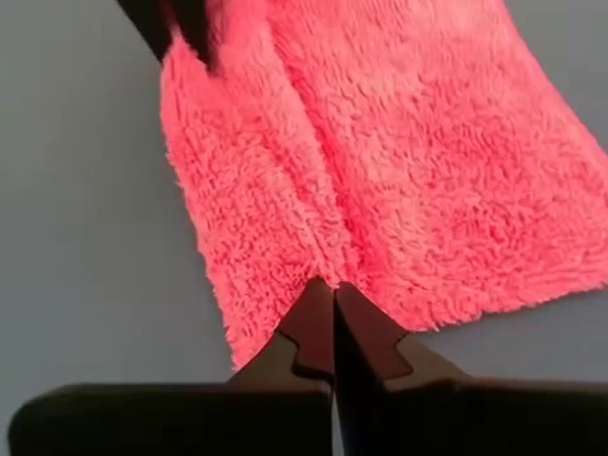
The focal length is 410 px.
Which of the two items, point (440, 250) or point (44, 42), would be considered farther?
point (44, 42)

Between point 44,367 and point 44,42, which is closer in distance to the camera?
point 44,367

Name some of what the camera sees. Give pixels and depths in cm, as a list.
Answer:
- towel (449, 166): 14.7 cm

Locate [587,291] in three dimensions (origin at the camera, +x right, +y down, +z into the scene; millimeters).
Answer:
(91, 21, 135)

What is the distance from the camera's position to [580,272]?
0.440 feet

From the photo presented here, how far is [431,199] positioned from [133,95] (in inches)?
5.15

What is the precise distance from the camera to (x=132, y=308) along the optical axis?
0.461 ft

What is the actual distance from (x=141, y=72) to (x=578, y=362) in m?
0.198

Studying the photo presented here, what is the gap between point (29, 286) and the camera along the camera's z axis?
144 mm

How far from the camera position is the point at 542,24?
0.566 ft

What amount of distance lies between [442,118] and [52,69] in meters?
0.172

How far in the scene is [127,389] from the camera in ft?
0.113

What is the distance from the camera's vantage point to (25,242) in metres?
0.150

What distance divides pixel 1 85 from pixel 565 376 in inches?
9.82

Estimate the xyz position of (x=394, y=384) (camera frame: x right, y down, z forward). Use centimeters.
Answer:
(1.3, 2.2, 5.8)

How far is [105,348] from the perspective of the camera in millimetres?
135

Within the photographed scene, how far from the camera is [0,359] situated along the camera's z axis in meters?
0.134
